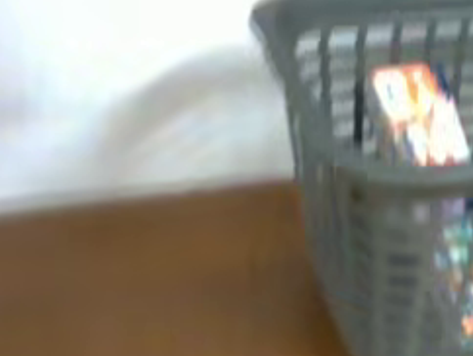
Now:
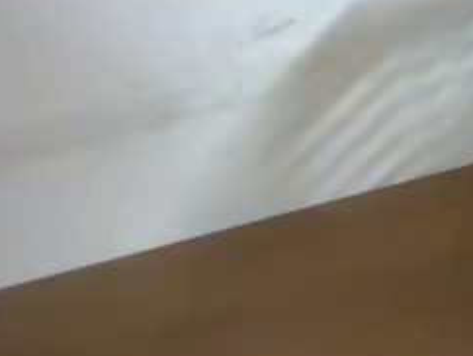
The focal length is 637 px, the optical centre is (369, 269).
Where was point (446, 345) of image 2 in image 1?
[235, 345]
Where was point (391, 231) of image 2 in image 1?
[200, 239]
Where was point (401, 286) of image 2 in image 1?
[206, 293]
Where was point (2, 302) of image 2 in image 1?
out of view
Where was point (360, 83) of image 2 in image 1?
[186, 115]
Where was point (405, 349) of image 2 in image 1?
[208, 345]
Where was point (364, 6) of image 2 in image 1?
[196, 63]
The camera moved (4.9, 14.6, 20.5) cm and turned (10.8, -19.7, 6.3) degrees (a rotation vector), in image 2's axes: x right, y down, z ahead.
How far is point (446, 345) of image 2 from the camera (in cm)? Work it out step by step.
Same point in image 1: (235, 345)
Lens distortion: small
With the camera's turn undone = (235, 345) rotated by (-10.8, 19.7, -6.3) degrees = (472, 473)
Shift in y = 473 − 345 = 128 px
Pixels from centre = 473 − 269 = 204 px
Depth = (focal length × move down − pixels from centre × move ahead) / shift = (637 × 14.6 − 204 × 20.5) / 128 = (9300.2 − 4182) / 128 = 5118.2 / 128 = 40.0 cm
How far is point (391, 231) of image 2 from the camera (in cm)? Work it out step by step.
Same point in image 1: (200, 239)
Lens distortion: small
With the camera's turn undone = (200, 239) rotated by (-10.8, 19.7, -6.3) degrees = (427, 366)
Shift in y = 366 − 231 = 135 px
Pixels from centre = 366 − 269 = 97 px
Depth = (focal length × move down − pixels from centre × move ahead) / shift = (637 × 14.6 − 97 × 20.5) / 135 = (9300.2 − 1988.5) / 135 = 7311.7 / 135 = 54.2 cm
